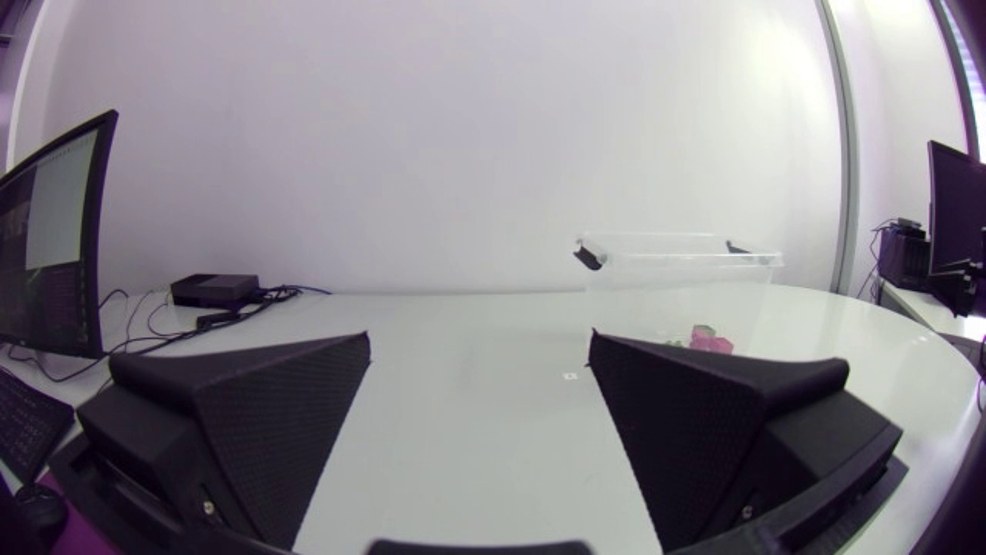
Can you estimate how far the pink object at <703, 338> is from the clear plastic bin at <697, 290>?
7.7 cm
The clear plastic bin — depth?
35.7 cm
